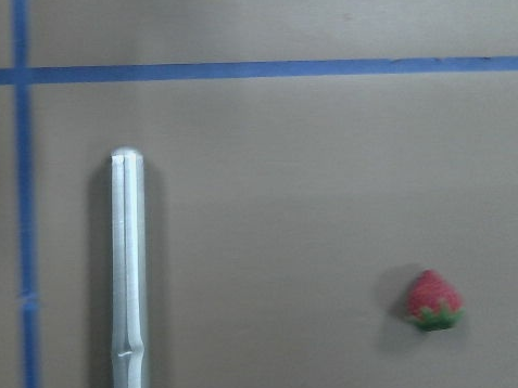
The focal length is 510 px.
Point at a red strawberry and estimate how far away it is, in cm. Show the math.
Position in the image: (434, 302)
Opposite edges: (415, 324), (450, 285)
Apparent span = √((450 − 415)² + (324 − 285)²) = 52 px
Actual span ≈ 3.2 cm
Distance from the camera = focal length × actual span / apparent span = 510 × 3.2 / 52 = 31.4 cm
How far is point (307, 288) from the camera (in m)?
0.318
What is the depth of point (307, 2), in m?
0.321
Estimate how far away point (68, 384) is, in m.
0.303
